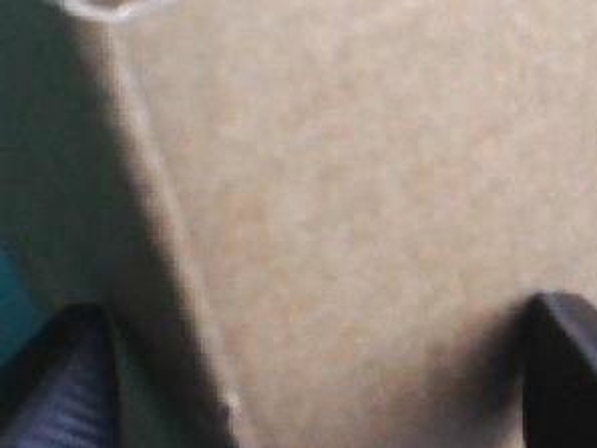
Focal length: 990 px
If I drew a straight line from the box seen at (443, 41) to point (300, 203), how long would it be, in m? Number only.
0.02

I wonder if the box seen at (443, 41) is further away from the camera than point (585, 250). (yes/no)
No

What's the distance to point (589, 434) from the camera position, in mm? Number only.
98

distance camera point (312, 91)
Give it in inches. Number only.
3

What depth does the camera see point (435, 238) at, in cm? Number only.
11

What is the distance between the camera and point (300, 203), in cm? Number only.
9

